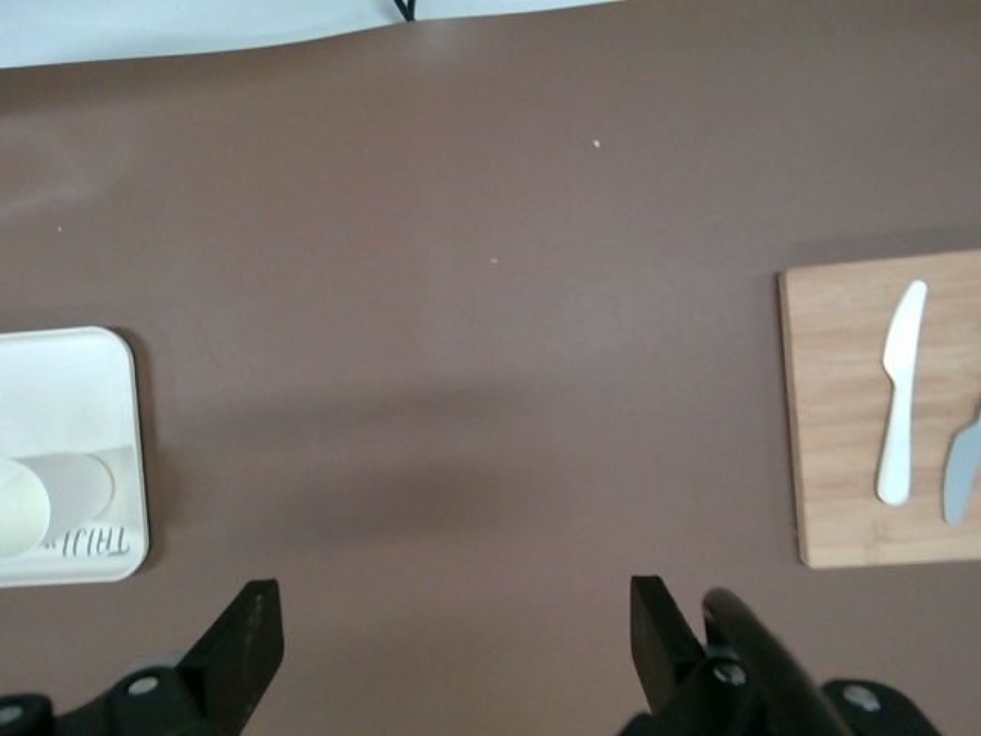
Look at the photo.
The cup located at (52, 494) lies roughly 43 cm from the fingertips.
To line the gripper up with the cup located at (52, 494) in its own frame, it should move 32 cm to the left and 7 cm down.
